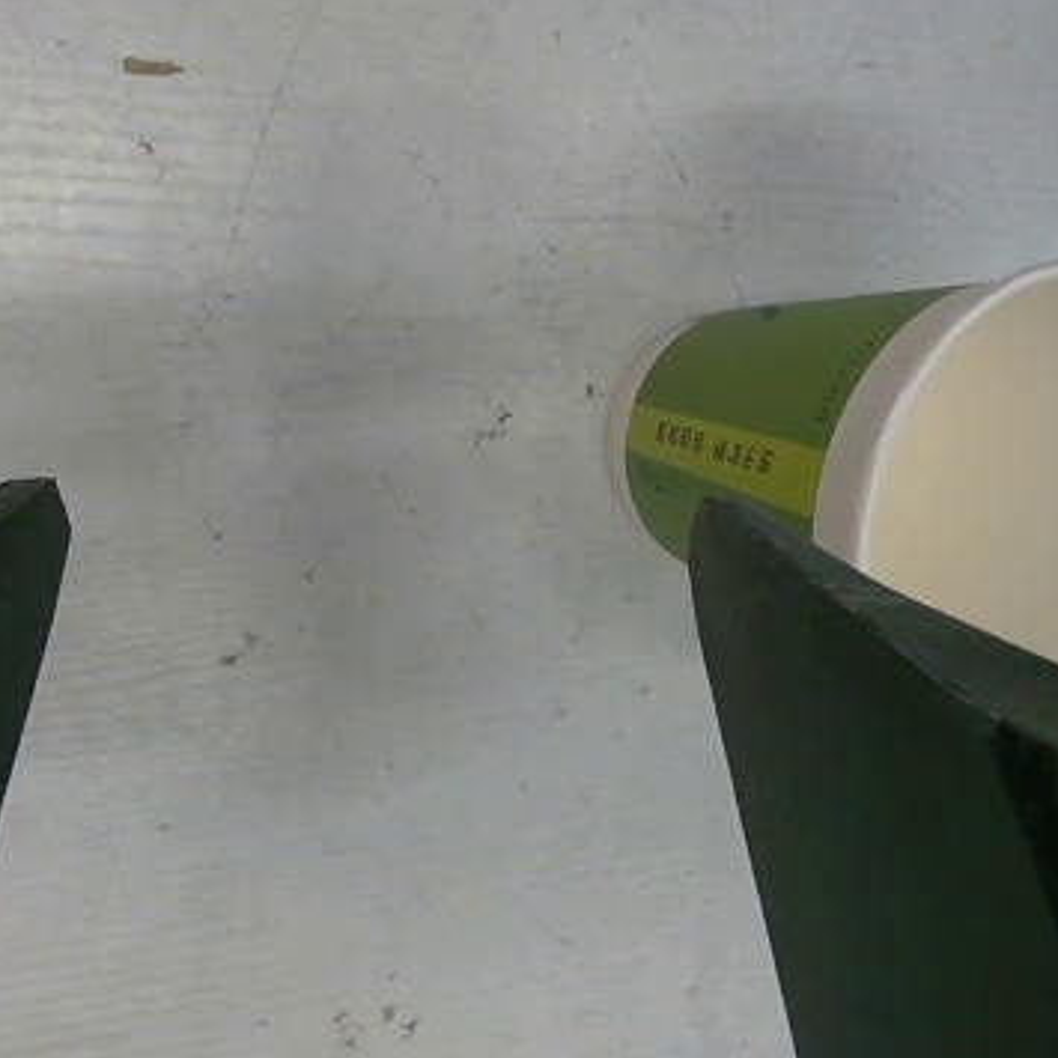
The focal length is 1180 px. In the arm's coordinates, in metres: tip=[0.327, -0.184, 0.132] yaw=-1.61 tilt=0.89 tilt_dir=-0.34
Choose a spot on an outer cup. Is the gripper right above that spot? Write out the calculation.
Outer cup: at (1017, 445)
Going straight down, the gripper lands at: (212, 434)
Gap right in the image ~ 0.150 m
Gap up in the image ~ 0.001 m
Image right, in the arm's axes = (cos(yaw), sin(yaw)) = (cos(-1.61), sin(-1.61)) = (-0.039, -0.999)
Image up, in the arm's axes = (-sin(yaw), cos(yaw)) = (0.999, -0.039)
Move = gap right * image right + gap up * image up = 0.150 * (-0.039, -0.999) + 0.001 * (0.999, -0.039) = (-0.005, -0.150) m
Goal = tip + move = (0.327, -0.184) + (-0.005, -0.150) = (0.322, -0.334) m
Length of the move = sqrt((-0.005)**2 + (-0.150)**2) = 0.150 m
Lined up (within 0.02 m)? 0.150 >= 0.02, so no
